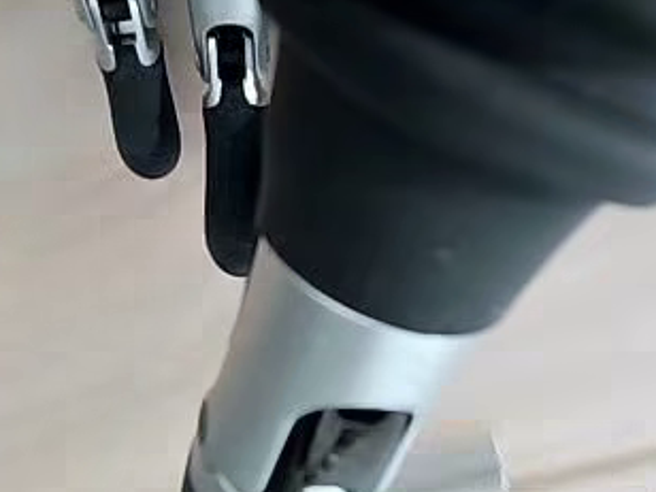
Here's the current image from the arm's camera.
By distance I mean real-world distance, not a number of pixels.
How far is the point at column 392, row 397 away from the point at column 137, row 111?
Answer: 0.114 meters
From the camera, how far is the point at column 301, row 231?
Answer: 0.070 meters
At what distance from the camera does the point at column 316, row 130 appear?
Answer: 0.065 meters
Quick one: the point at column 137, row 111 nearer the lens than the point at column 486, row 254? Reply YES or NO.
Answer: NO
